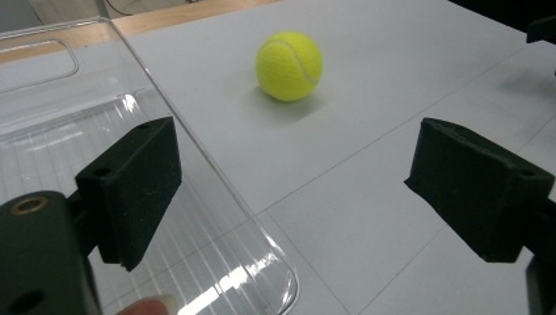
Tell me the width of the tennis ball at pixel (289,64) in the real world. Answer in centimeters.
Approx. 6 cm.
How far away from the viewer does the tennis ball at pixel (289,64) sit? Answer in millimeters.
Approx. 255 mm.
